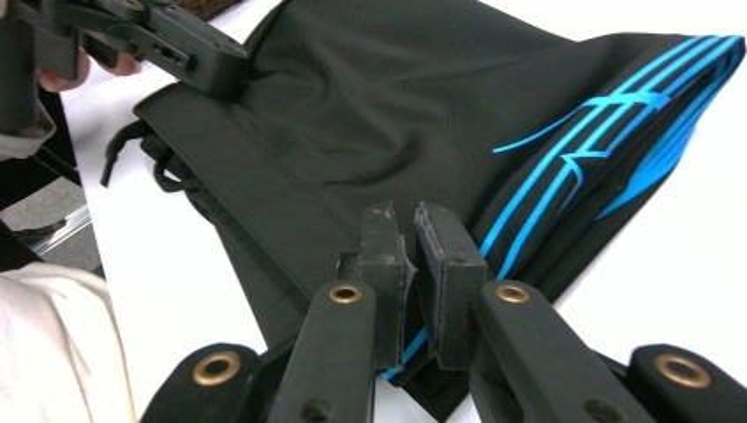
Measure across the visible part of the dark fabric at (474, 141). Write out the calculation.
Physical span ≈ 19.7 cm
Endpoints: (199, 181), (703, 109)
Span in pixels = √((703 − 199)² + (181 − 109)²) = 509 px
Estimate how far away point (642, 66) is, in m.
0.121
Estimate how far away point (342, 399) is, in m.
0.048
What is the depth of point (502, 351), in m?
0.062
